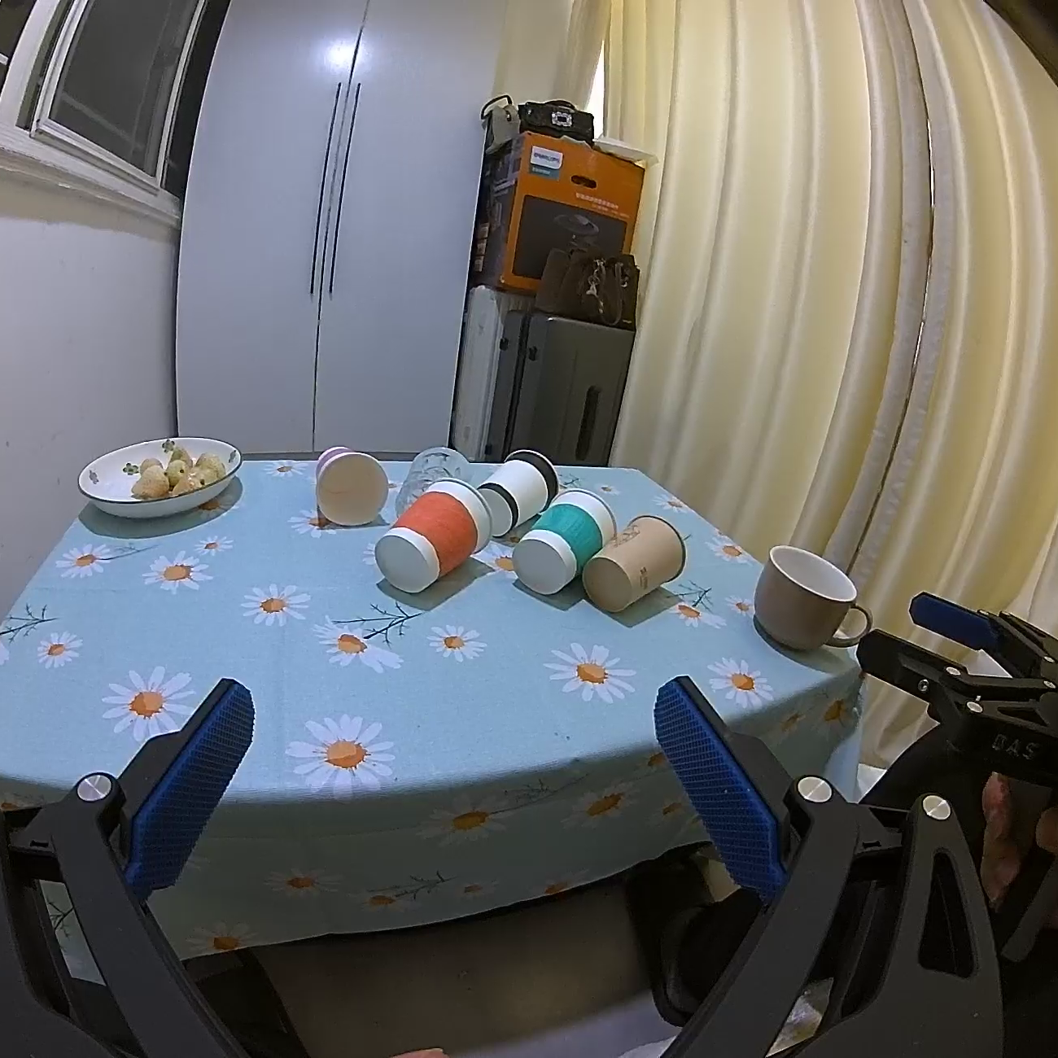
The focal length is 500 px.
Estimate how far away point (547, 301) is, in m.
1.342
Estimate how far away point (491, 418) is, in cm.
159.1
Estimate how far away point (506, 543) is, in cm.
51.4
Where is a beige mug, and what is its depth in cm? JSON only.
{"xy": [805, 596], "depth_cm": 35.8}
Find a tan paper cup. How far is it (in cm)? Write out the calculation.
Location: (647, 553)
Endpoints: (615, 536), (649, 591)
Apparent size = sqrt((649 - 615)**2 + (591 - 536)**2) = 65 px
True size ~ 5.6 cm
Depth = focal length * true size / apparent size = 500 * 5.6 / 65 = 43.1 cm
